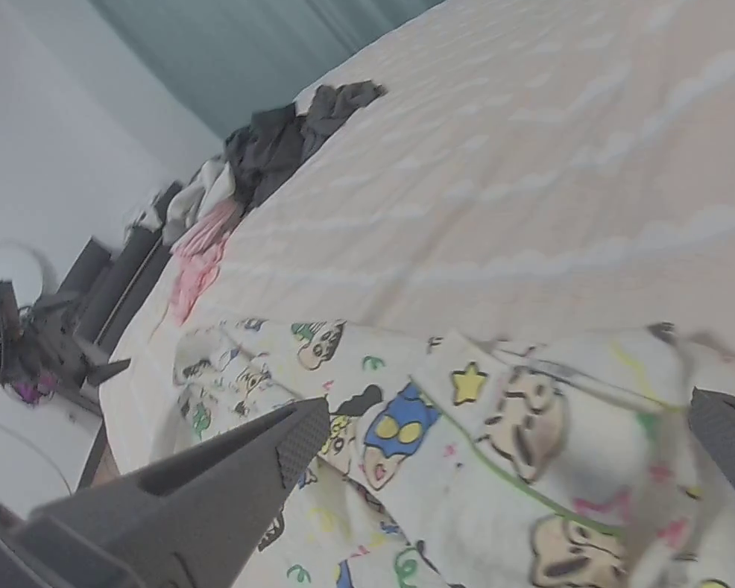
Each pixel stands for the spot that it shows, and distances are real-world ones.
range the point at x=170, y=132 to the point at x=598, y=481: 310.7 cm.
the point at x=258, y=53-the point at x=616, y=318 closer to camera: The point at x=616, y=318.
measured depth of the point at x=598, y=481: 10.3 cm.
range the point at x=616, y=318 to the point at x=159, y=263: 285.1 cm.
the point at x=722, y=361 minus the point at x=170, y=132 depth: -247.4 cm.
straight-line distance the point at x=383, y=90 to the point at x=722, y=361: 77.0 cm.
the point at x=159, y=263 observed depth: 257.2 cm.
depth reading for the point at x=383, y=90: 72.5 cm.
